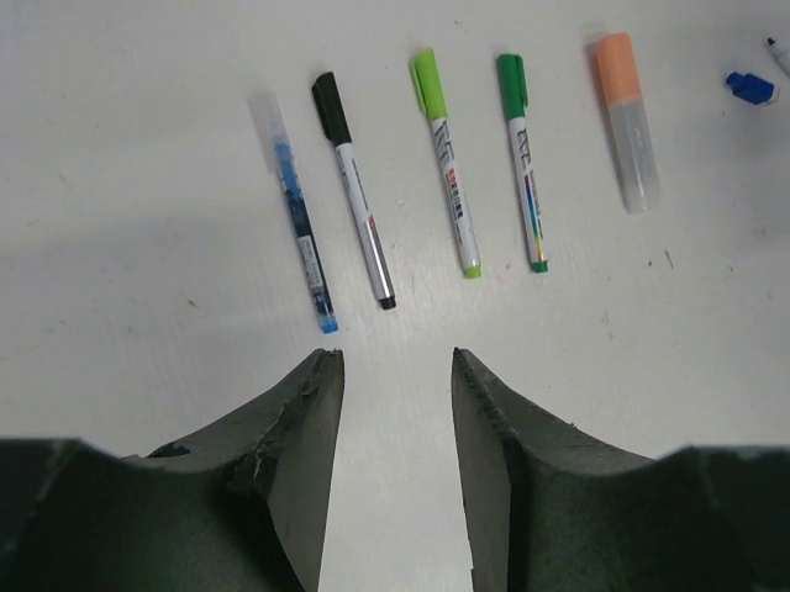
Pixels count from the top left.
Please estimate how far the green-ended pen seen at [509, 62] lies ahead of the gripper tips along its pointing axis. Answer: 22.6 cm
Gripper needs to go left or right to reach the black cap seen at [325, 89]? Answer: left
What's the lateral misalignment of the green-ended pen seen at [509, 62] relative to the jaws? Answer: right: 6.8 cm
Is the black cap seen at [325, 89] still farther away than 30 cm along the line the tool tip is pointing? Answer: no
